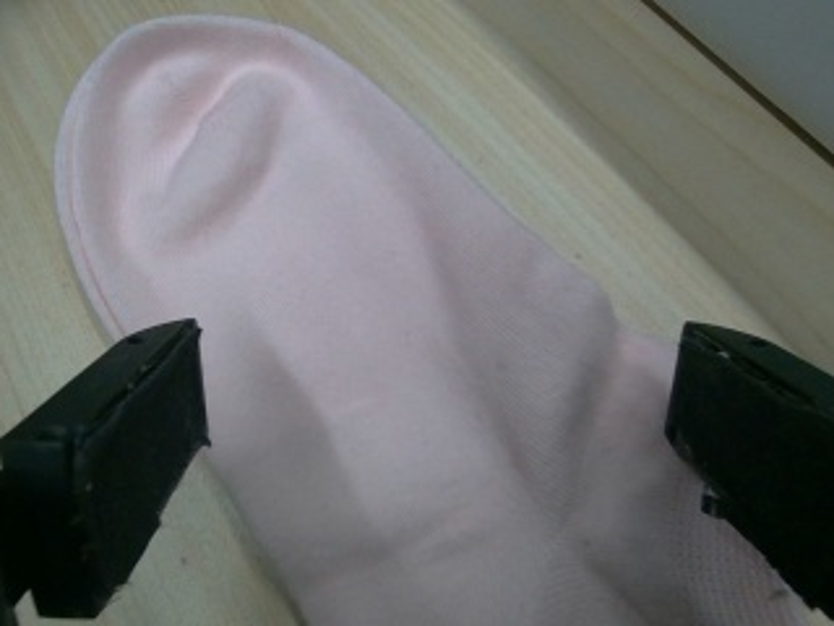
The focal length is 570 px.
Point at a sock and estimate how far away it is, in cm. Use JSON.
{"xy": [358, 340], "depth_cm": 12.4}
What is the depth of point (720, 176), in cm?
13.3
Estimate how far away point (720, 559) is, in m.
0.089
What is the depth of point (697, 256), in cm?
12.6
